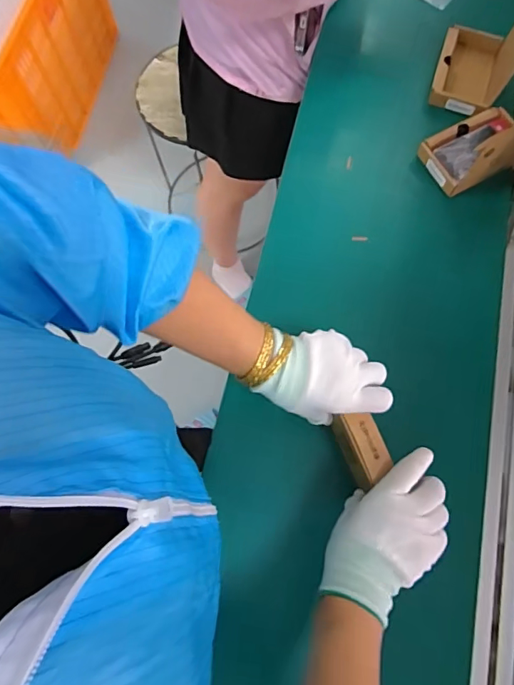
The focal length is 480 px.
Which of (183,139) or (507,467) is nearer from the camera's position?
(507,467)

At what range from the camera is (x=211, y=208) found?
1.065 metres

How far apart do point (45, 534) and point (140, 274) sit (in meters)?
0.198

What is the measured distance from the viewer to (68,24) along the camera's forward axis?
4.855 feet

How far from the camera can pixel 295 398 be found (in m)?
0.451

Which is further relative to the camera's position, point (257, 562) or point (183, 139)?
point (183, 139)

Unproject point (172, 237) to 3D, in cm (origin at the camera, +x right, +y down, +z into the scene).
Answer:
(-6.0, -7.7, 35.1)

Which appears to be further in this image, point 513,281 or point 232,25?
point 232,25

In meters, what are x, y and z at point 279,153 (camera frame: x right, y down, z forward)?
(0.044, -0.352, 0.875)

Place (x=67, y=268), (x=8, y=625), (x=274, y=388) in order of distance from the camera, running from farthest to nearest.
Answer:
1. (x=274, y=388)
2. (x=67, y=268)
3. (x=8, y=625)

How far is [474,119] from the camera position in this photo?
634 millimetres

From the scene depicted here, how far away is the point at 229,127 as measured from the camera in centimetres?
88.6

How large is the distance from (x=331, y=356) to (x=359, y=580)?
19.0 cm

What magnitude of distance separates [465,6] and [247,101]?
383mm

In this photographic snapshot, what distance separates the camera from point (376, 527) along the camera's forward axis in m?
0.414

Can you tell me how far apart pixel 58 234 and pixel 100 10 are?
1802mm

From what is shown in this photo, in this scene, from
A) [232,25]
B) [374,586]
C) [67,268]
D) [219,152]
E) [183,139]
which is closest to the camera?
[67,268]

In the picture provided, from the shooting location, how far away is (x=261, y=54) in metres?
0.693

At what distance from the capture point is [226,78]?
744mm

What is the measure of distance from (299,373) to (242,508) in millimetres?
172

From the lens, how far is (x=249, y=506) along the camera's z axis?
20.35 inches

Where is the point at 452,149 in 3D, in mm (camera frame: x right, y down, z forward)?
(266, -261, 619)

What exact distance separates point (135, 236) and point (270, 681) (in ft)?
1.445
